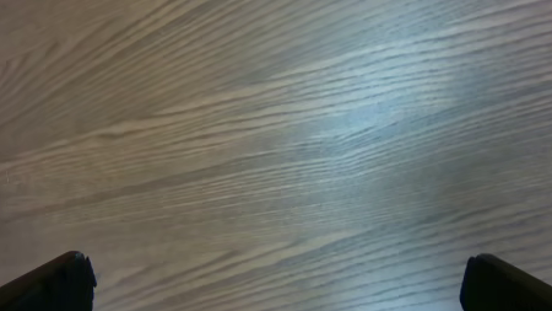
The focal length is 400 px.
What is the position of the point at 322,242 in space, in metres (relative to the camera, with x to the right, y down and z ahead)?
(0.045, 0.084, 0.393)

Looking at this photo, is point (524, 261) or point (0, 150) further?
point (0, 150)

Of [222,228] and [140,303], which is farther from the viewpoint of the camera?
[140,303]

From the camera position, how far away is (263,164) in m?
0.405

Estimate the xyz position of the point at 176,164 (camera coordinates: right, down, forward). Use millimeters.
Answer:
(-109, 9, 437)

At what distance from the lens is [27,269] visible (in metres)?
0.516

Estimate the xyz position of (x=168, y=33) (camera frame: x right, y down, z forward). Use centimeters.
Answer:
(-11.7, -13.3, 42.7)

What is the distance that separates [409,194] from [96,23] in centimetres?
39.3

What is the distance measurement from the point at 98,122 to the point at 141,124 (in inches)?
2.35

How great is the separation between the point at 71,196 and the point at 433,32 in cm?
44.1

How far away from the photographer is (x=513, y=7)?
0.325 metres

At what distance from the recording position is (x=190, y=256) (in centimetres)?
44.0

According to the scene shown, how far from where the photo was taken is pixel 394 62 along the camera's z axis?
1.174 ft

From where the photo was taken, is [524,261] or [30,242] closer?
[524,261]

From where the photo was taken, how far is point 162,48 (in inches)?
16.96

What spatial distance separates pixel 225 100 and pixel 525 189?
288mm

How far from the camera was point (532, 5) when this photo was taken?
1.050 feet

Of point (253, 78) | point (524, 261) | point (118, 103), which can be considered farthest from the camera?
point (118, 103)

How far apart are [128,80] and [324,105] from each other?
0.228 m

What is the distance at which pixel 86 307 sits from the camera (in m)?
0.096

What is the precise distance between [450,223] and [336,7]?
22.2cm

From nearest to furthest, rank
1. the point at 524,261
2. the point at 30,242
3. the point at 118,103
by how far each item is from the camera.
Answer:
the point at 524,261 < the point at 118,103 < the point at 30,242

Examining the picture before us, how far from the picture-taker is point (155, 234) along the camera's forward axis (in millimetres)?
452
